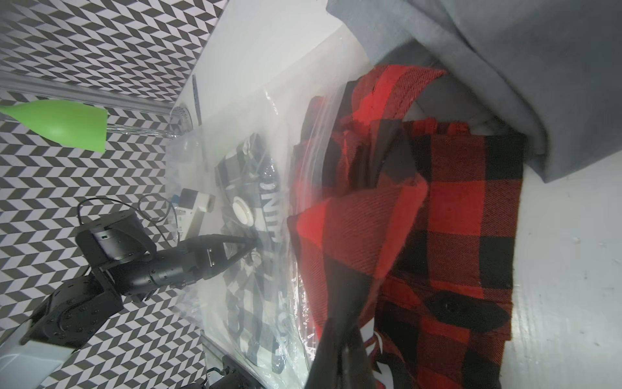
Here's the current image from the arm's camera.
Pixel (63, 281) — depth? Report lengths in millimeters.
542mm
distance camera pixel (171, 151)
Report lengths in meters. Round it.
0.64m
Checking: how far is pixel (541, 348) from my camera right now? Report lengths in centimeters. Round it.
15cm
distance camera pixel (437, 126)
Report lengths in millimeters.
167mm
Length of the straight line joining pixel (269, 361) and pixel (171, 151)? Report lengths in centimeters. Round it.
59cm
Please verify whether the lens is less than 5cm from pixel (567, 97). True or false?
False
